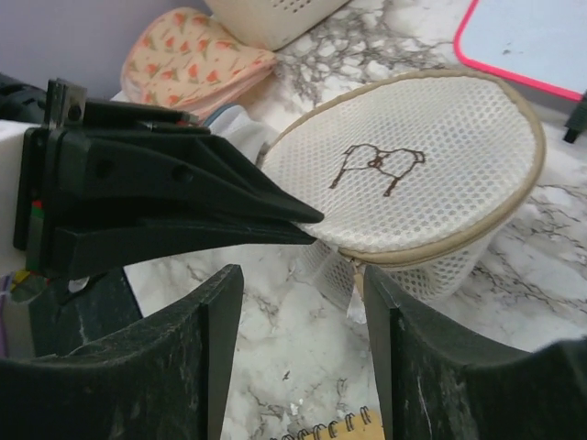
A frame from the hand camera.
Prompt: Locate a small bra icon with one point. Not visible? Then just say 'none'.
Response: x=379, y=167

